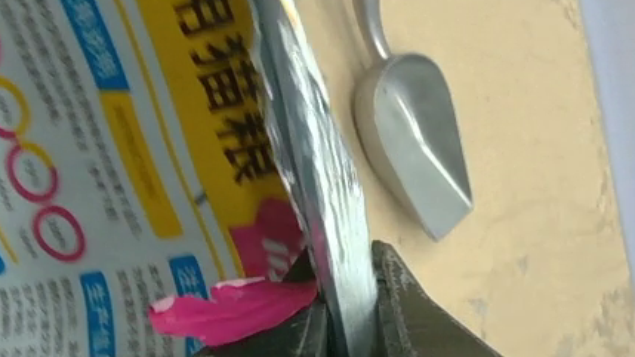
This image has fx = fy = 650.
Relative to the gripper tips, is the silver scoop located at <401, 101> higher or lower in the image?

Higher.

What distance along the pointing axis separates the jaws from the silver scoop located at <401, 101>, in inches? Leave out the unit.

11.0

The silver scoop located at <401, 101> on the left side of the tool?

No.

